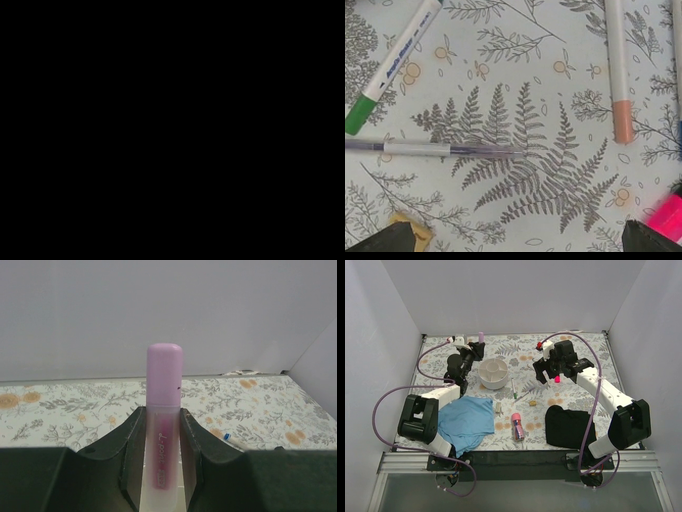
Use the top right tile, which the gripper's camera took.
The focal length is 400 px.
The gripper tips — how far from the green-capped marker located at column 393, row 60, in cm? approx. 19.3 cm
